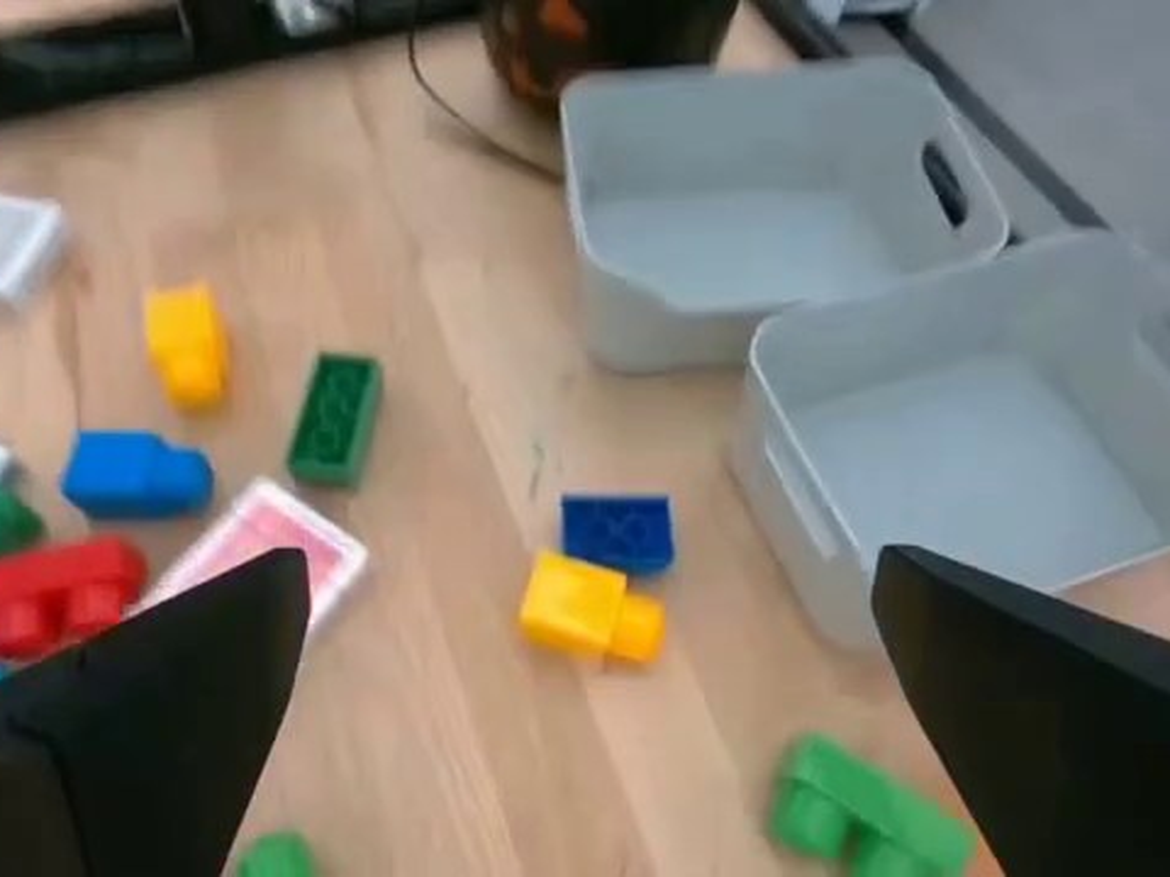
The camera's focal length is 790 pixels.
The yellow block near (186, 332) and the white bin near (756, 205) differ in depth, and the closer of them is the yellow block.
